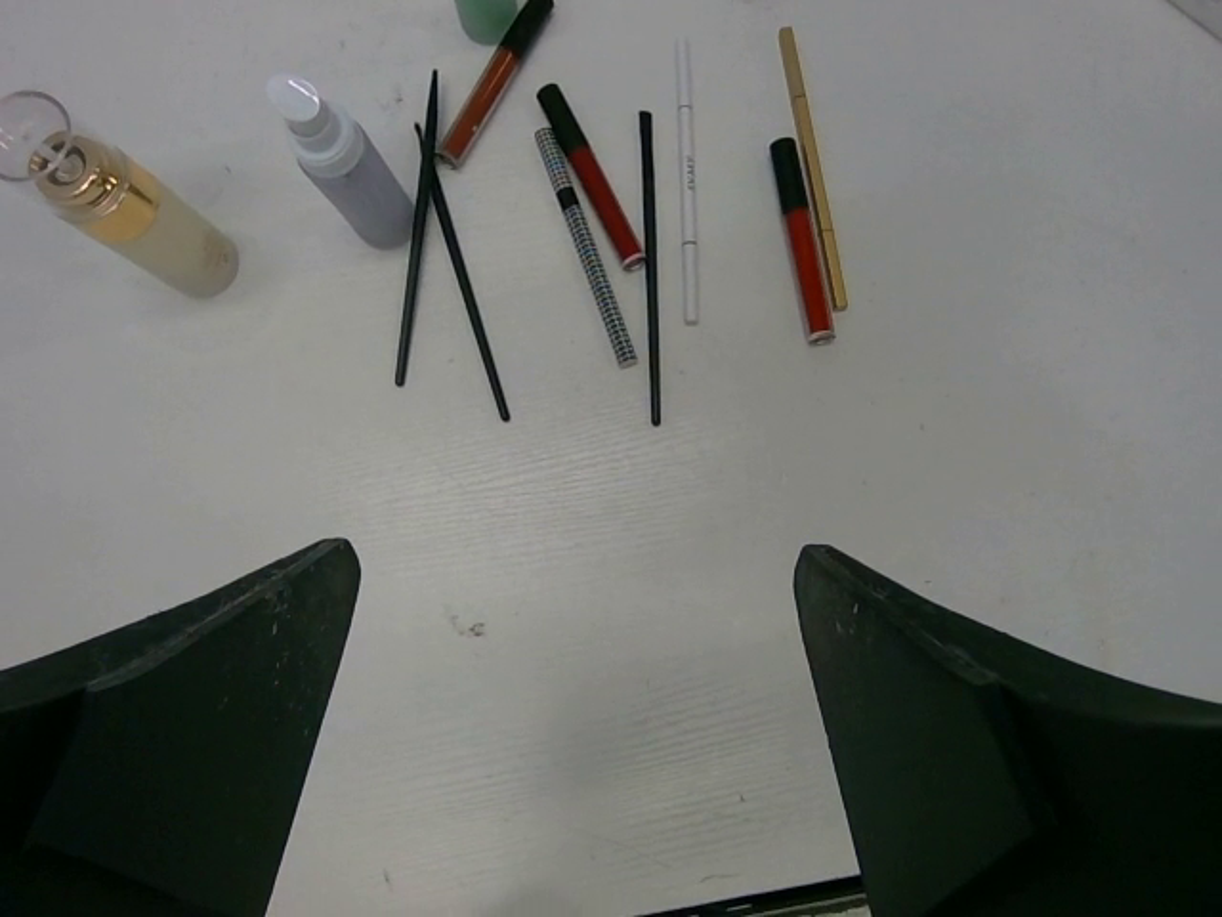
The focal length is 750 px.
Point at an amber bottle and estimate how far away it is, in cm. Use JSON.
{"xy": [134, 209], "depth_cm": 29.8}
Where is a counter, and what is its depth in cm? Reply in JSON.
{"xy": [573, 495], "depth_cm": 35.5}
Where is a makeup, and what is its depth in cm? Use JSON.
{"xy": [598, 186], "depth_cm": 36.6}
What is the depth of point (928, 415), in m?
0.357
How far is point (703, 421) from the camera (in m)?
0.359
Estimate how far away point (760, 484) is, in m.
0.354
